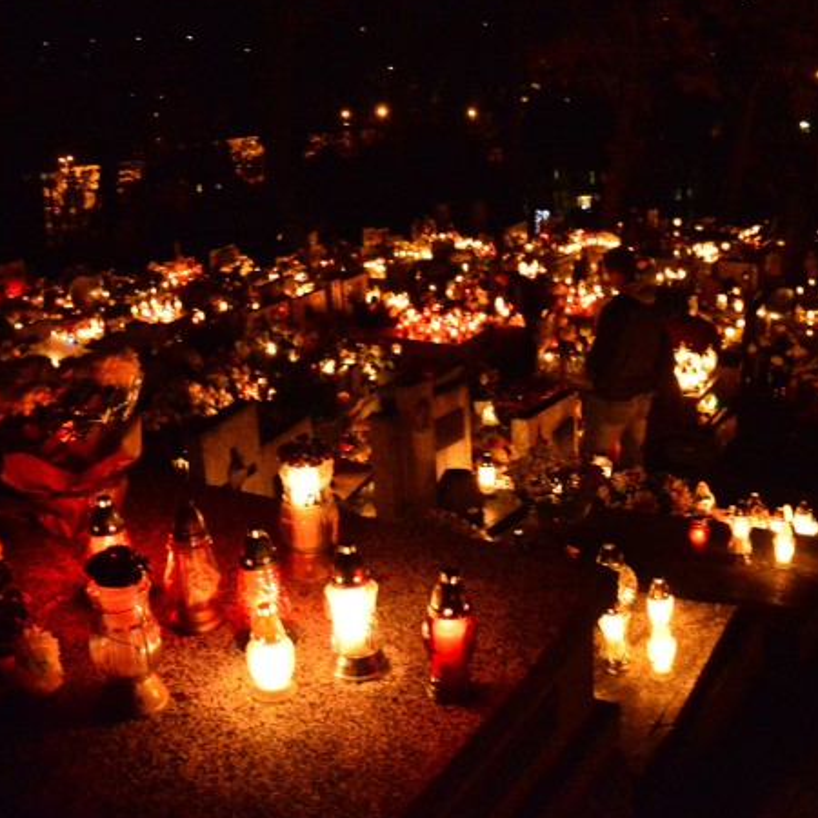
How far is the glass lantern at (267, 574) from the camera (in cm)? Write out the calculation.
Edge pixels: (260, 528), (285, 620)
Physical size ≈ 30.9 cm
Size in pixels = √((285 − 260)² + (620 − 528)²) = 95 px
Focal length ≈ 1100 px
Depth = focal length × physical size ÷ size in pixels = 1100 × 30.9 ÷ 95 = 357.8 cm
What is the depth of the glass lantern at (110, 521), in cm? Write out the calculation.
Edge pixels: (104, 492), (104, 550)
Physical size ≈ 19.4 cm
Size in pixels = 550 − 492 = 58 px
Depth = focal length × physical size ÷ size in pixels = 1100 × 19.4 ÷ 58 = 367.9 cm
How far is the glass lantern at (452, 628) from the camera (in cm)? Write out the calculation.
Edge pixels: (449, 569), (449, 701)
Physical size ≈ 39.1 cm
Size in pixels = 701 − 569 = 132 px
Depth = focal length × physical size ÷ size in pixels = 1100 × 39.1 ÷ 132 = 325.8 cm
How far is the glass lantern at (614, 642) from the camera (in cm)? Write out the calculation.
Edge pixels: (614, 606), (614, 671)
Physical size ≈ 34.6 cm
Size in pixels = 671 − 606 = 65 px
Depth = focal length × physical size ÷ size in pixels = 1100 × 34.6 ÷ 65 = 585.5 cm
